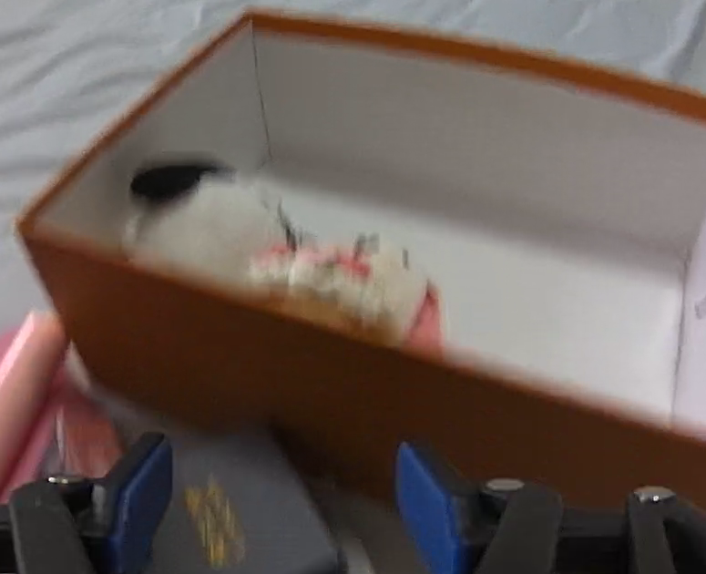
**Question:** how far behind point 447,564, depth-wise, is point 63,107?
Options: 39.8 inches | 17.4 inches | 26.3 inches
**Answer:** 17.4 inches

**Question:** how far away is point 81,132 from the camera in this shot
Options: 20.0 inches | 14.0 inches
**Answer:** 20.0 inches

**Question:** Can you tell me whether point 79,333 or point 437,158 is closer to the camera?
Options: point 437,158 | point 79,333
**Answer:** point 79,333

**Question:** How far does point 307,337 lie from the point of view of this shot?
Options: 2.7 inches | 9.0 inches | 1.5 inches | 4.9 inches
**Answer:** 9.0 inches

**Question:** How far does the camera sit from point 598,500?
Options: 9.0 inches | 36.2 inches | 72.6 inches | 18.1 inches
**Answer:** 9.0 inches

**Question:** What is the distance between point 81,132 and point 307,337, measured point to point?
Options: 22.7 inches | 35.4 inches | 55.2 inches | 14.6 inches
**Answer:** 14.6 inches

